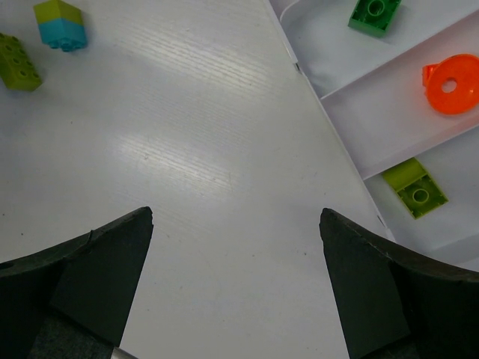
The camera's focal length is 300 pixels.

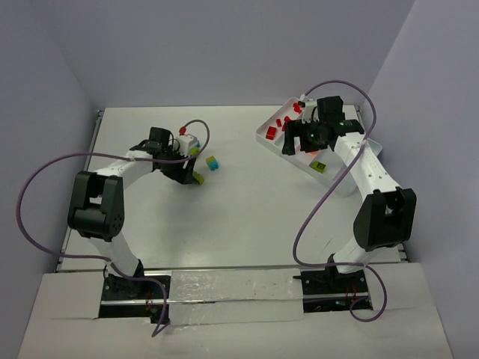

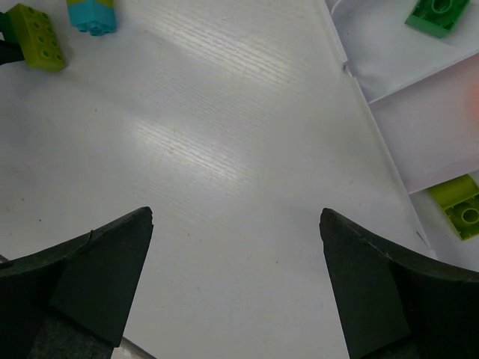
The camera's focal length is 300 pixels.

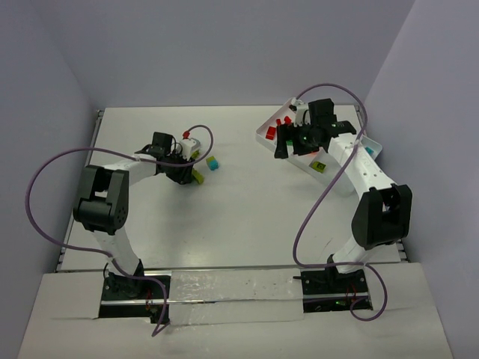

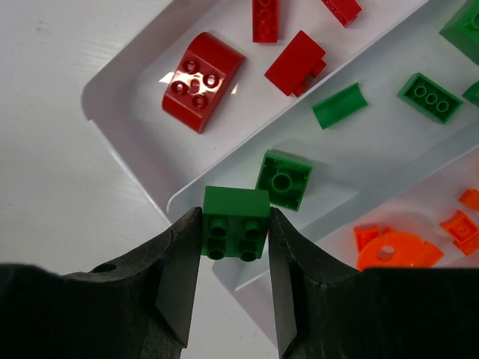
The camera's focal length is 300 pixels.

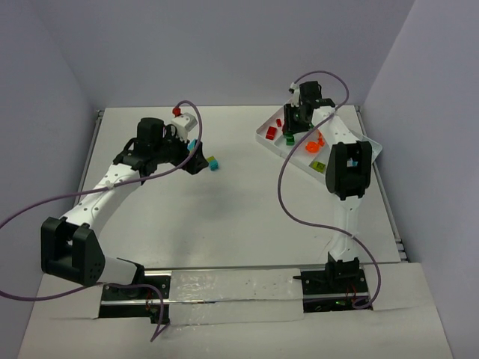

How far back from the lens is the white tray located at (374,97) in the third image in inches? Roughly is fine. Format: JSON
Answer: {"answer_in": 10}
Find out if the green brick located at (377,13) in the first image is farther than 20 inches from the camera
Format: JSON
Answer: {"answer": false}
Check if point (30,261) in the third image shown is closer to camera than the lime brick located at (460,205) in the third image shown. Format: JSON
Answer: {"answer": true}
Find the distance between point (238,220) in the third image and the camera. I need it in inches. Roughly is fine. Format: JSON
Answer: {"answer_in": 13}
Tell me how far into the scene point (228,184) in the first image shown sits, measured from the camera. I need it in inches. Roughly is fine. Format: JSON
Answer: {"answer_in": 13}
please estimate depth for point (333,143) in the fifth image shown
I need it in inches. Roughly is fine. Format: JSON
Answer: {"answer_in": 8}
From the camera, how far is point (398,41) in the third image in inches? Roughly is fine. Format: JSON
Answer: {"answer_in": 10}
